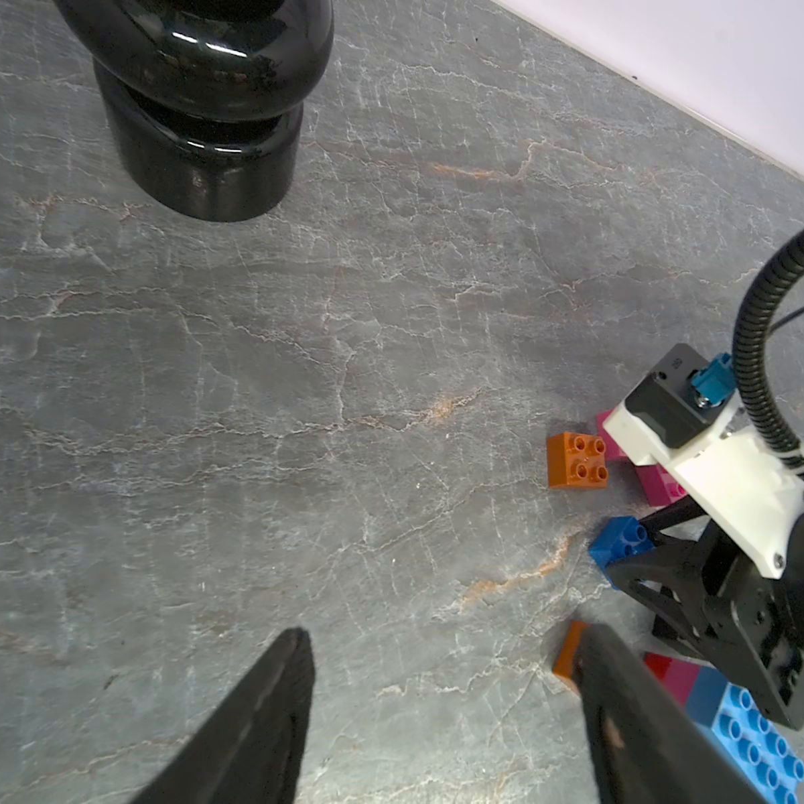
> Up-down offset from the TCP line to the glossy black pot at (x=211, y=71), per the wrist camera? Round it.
Around 4 inches up, I think.
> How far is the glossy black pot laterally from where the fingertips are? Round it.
Around 3 inches to the left.
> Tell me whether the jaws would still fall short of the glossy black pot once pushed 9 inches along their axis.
No
